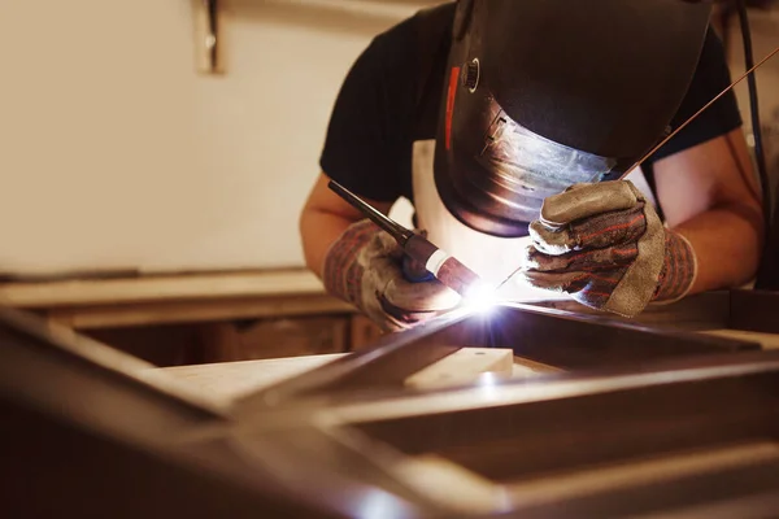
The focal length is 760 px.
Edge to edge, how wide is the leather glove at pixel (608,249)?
13.7cm.
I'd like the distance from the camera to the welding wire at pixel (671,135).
78.7cm.
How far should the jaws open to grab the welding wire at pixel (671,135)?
0.3cm.
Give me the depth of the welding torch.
79.0cm.
